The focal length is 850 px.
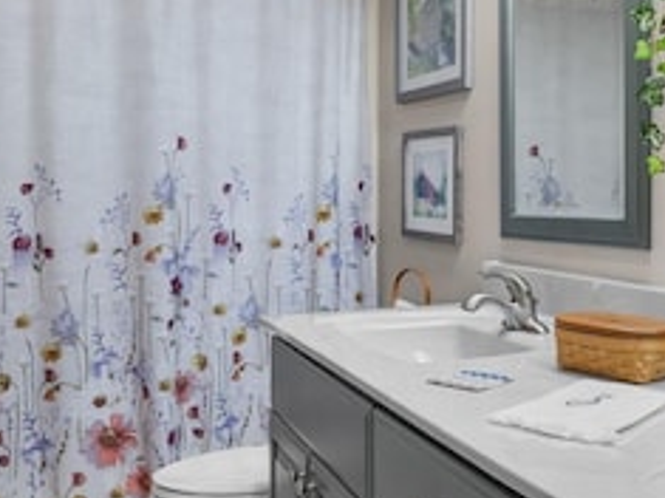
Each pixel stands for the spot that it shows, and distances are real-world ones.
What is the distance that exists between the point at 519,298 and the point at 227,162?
1.21m

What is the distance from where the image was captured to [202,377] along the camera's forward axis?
106 inches

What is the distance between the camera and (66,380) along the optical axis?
2.57 metres

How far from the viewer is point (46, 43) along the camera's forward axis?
2.53 meters

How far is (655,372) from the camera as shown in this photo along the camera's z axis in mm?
1224

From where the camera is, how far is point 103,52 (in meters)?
2.57

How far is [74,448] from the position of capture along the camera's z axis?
2.59 meters

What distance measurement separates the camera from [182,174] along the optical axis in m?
2.64

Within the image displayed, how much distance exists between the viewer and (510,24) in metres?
1.96

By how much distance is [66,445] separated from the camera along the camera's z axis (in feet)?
8.48

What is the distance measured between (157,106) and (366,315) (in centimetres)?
104

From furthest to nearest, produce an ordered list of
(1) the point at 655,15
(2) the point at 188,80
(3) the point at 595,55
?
(2) the point at 188,80, (3) the point at 595,55, (1) the point at 655,15

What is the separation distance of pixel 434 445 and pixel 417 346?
805 millimetres

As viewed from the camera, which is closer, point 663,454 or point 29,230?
point 663,454

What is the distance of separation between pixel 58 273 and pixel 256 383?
68 centimetres

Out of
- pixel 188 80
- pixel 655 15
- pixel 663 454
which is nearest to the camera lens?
pixel 663 454

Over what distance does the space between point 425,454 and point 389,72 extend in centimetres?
186

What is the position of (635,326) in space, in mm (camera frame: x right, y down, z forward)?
(469, 119, 1253)

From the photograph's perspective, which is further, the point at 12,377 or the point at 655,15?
the point at 12,377

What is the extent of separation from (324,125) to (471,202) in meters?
0.72

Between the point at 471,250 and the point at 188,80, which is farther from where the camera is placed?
the point at 188,80

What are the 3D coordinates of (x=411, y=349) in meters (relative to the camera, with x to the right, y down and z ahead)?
(0.18, 0.22, 1.86)

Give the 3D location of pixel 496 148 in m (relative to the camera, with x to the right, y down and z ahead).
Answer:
(0.42, -0.26, 2.09)
